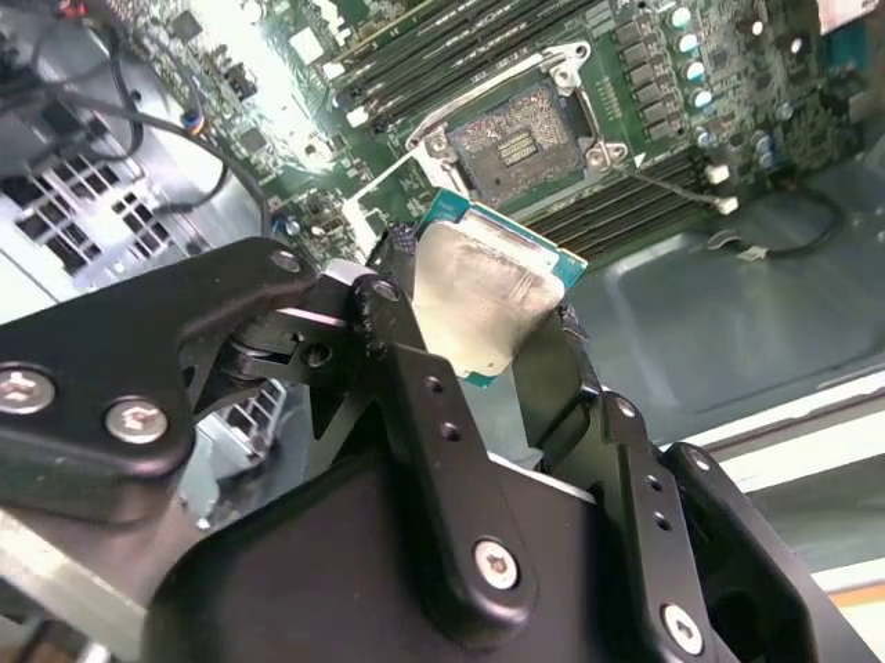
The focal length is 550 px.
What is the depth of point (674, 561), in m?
0.077
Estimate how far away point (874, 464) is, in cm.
21.4
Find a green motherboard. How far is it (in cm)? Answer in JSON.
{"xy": [575, 116], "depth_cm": 28.0}
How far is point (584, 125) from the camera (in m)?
0.282
